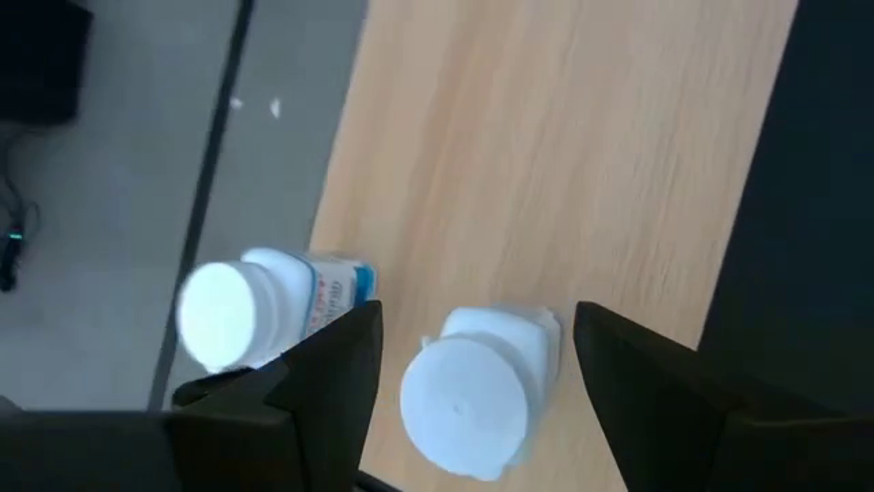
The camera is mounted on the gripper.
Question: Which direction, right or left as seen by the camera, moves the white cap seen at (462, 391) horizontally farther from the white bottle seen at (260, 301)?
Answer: Right

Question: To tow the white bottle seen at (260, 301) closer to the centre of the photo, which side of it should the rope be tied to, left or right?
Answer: Right

